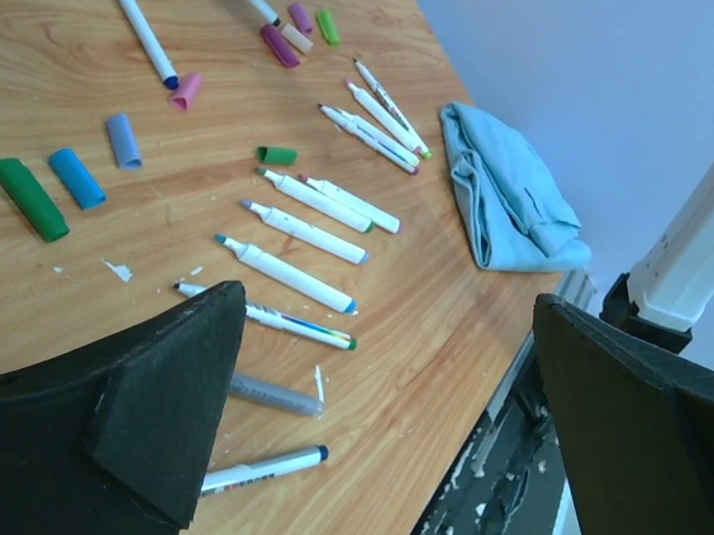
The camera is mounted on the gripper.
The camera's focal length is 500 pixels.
Input: Camera-to-pink cap at pixel (182, 98) range in centimeters? Digits only.
Output: 31.9
Input: How long is the green cap at pixel (10, 173), measured along its longest visible side in centimeters? Digits only.
Output: 4.3
Input: Measure how far the purple cap at pixel (270, 32) and the green cap at pixel (10, 173) are from each other. (in centimeters) Digits only.
Output: 26.2
